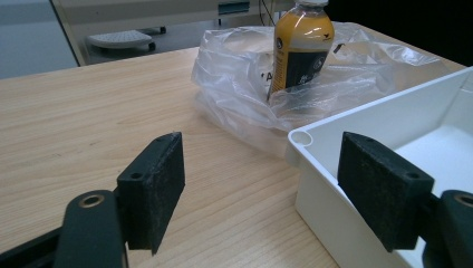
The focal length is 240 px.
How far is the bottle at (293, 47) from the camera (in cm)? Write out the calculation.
Real size ≈ 5.0 cm
Opposite edges: (275, 46), (327, 51)
Apparent size = √((327 − 275)² + (51 − 46)²) = 52 px
Depth = focal length × real size ÷ apparent size = 240 × 5.0 ÷ 52 = 23.1 cm
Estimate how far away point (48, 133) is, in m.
0.288
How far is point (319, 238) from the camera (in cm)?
20.5
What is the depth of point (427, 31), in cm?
116.3
